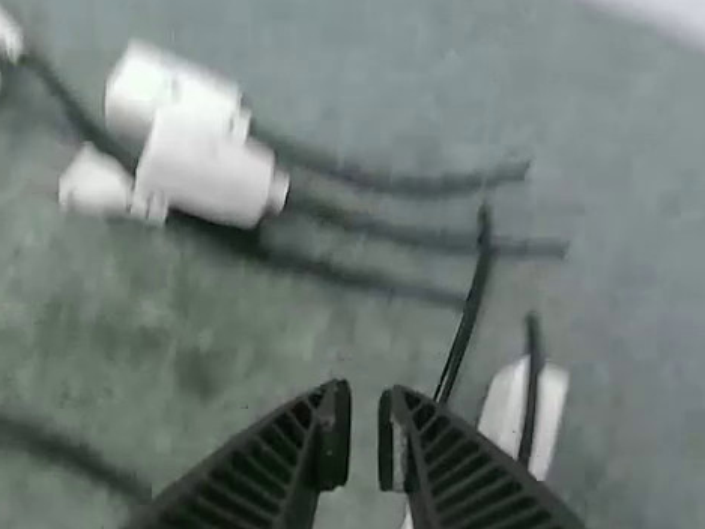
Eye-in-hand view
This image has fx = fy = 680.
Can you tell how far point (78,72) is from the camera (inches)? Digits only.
11.1

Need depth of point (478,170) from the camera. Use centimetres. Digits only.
30.3

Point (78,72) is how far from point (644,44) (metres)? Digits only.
0.283

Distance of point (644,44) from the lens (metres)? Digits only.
0.361

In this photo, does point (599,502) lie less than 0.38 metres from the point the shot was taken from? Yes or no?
yes

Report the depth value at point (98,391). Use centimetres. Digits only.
23.3

